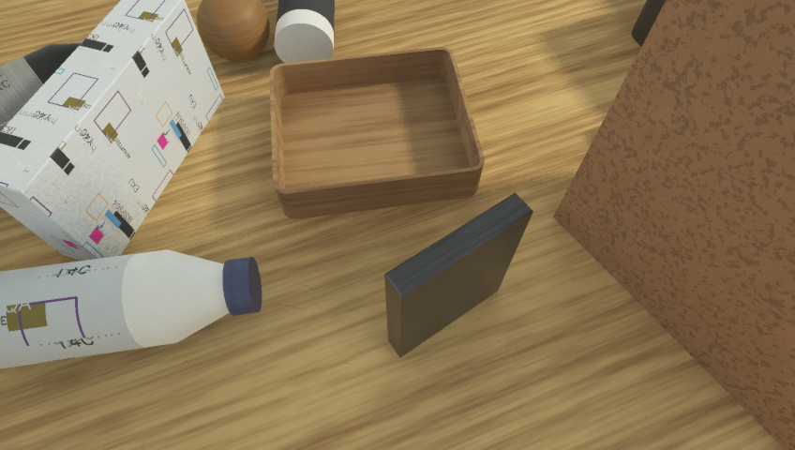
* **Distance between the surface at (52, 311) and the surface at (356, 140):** 7.9 inches
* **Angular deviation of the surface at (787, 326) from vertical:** 0°
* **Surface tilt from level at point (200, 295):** 38°
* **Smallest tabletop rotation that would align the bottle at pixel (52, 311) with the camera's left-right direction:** 9°
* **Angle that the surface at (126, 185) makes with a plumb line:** 0°
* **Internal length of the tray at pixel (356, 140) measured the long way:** 4.9 inches
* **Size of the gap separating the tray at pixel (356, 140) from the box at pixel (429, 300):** 2.2 inches
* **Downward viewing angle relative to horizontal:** 60°
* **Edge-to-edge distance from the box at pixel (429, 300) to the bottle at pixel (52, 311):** 2.7 inches
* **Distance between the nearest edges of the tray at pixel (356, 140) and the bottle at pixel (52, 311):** 1.7 inches
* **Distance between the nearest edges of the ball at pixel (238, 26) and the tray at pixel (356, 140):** 1.3 inches
